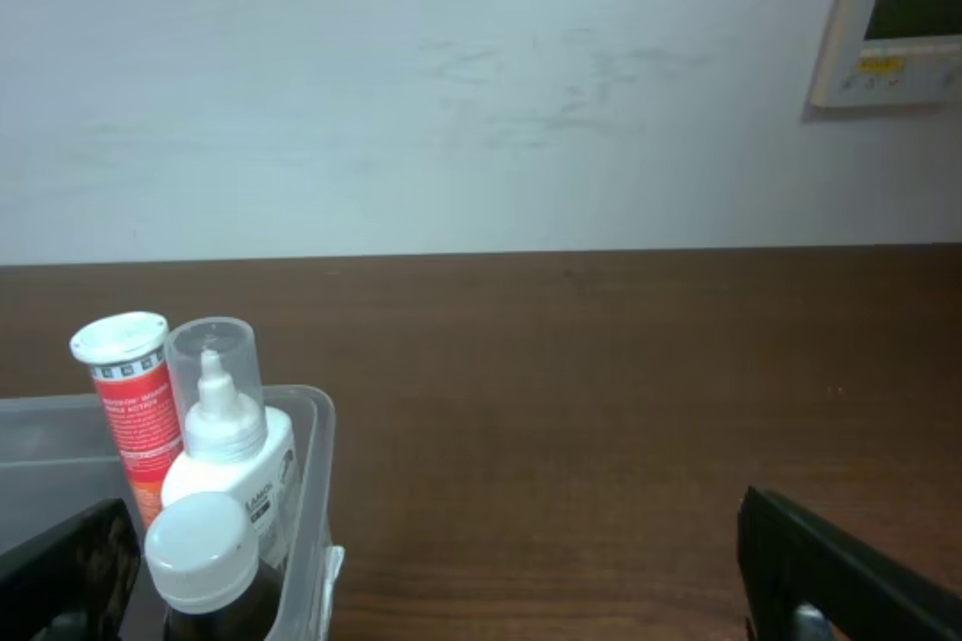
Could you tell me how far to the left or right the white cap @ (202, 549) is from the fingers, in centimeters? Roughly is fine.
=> 6 cm to the left.
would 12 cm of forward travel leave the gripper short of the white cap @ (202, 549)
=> No.
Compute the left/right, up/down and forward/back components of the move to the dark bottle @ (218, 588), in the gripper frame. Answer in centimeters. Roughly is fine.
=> 5 cm to the left, 6 cm down, 4 cm forward.
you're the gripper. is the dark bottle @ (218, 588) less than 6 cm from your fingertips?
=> No.
